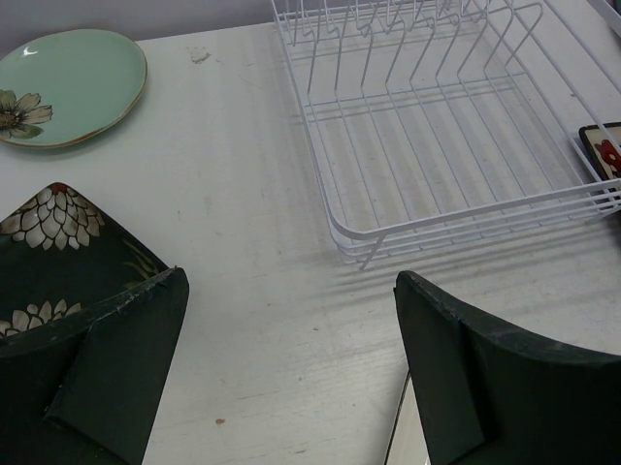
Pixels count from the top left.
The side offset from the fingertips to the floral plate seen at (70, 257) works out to 21.5 cm to the left.
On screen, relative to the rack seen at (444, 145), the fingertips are lower.
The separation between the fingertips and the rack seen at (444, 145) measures 33.9 cm.
